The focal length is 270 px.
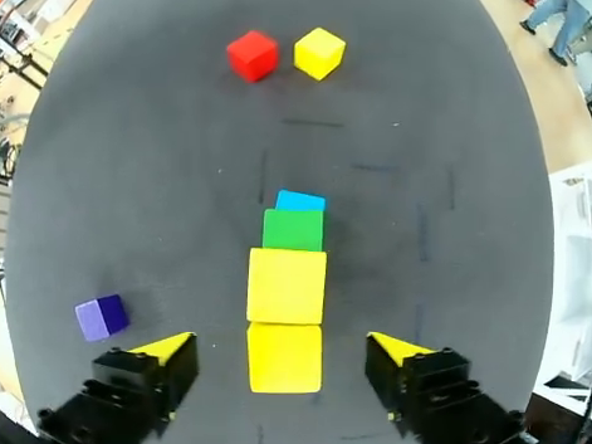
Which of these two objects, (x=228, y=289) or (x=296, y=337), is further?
(x=228, y=289)

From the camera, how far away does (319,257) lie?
0.104m

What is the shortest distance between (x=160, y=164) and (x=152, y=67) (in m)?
0.117

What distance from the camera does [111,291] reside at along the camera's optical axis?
18.0cm

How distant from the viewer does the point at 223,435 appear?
0.168 m

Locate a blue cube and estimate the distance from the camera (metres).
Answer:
(302, 201), 0.165 metres

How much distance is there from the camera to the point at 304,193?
197 mm

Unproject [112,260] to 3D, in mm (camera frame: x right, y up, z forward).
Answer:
(-154, -30, 184)

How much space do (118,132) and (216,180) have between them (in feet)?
0.385

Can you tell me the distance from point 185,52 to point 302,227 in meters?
0.223

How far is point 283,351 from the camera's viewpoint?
0.098m

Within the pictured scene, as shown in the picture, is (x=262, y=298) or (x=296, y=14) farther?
(x=296, y=14)

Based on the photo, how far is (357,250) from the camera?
0.193m

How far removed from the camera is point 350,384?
0.180 meters

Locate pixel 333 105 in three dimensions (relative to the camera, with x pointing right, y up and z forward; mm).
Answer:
(32, 99, 208)

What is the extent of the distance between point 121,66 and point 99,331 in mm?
267

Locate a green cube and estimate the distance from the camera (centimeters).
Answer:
(294, 230), 13.4 centimeters

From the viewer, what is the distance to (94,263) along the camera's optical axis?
0.599 ft

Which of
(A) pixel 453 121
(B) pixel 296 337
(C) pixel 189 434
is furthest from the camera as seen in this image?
(A) pixel 453 121
